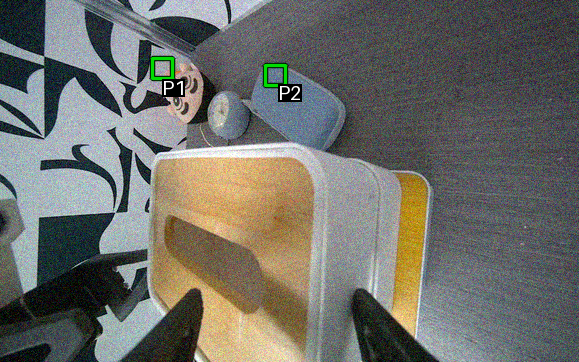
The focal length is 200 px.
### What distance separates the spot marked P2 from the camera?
322 mm

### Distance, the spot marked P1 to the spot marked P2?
447 mm

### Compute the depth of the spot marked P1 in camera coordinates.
584 mm

